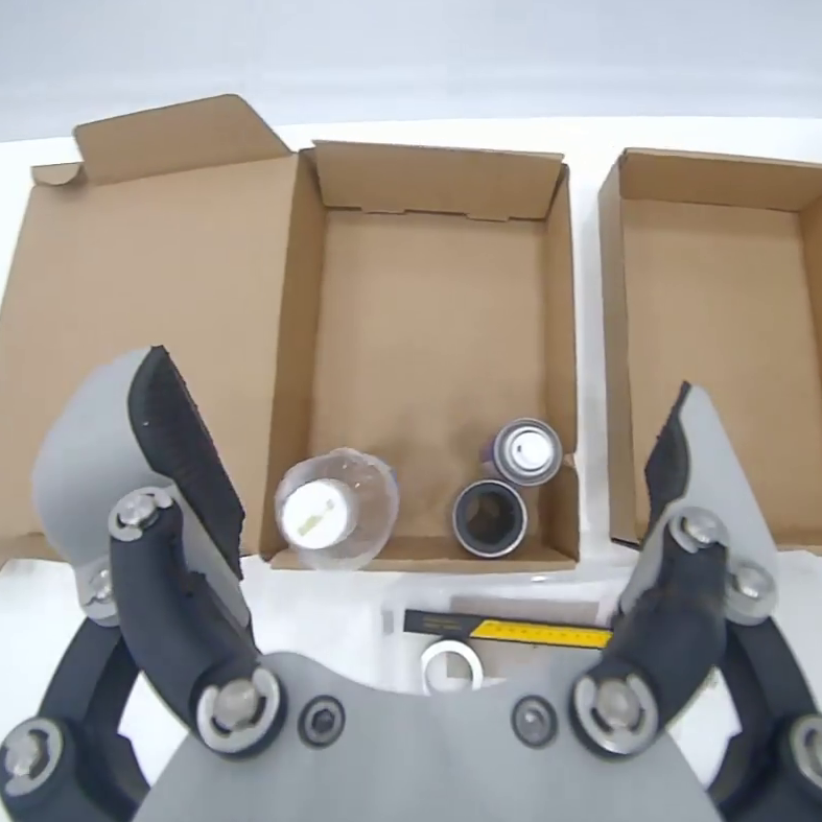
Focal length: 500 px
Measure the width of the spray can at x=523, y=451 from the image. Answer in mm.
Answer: Just about 46mm.
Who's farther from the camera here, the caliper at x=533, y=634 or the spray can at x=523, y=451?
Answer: Looks like the caliper.
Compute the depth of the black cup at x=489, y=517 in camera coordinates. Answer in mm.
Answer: Looks like 345mm.
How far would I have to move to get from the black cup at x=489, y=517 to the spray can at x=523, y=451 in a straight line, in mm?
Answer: They're about 60mm apart.
